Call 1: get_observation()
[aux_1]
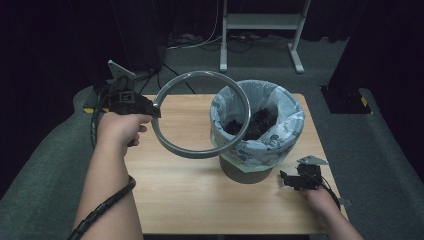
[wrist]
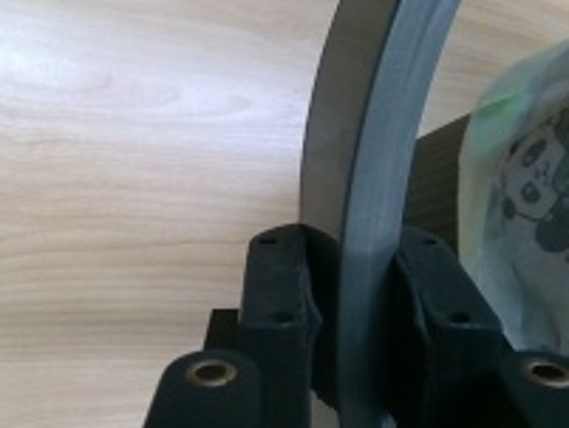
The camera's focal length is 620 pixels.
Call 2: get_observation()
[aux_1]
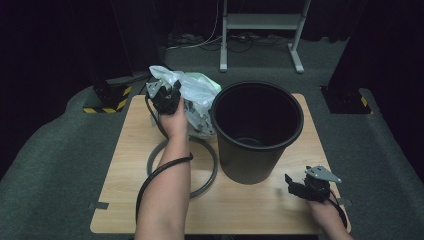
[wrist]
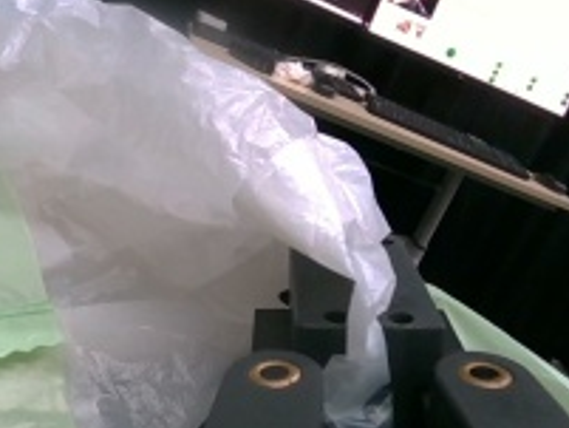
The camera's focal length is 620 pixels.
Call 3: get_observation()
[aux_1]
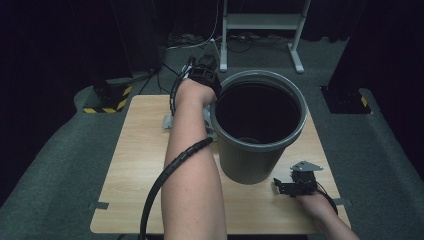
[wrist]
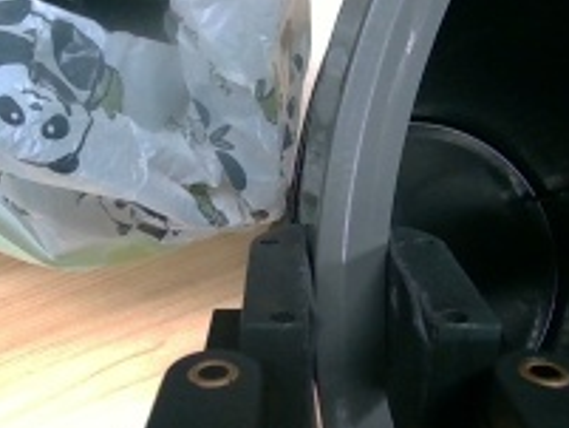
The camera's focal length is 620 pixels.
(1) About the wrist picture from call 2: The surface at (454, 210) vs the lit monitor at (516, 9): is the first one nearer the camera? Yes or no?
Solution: no
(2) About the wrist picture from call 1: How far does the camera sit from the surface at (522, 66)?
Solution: 0.300m
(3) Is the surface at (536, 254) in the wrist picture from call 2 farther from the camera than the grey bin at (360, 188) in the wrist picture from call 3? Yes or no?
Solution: yes
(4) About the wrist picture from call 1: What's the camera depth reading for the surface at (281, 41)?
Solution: 0.440m
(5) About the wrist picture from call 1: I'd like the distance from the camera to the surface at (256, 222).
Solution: 0.413m
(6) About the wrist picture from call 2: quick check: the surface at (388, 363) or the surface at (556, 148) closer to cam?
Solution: the surface at (388, 363)
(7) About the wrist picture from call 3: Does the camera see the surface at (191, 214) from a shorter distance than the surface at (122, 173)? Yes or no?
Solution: no
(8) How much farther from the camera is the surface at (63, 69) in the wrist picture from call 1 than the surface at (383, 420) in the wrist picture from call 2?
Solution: 0.290m
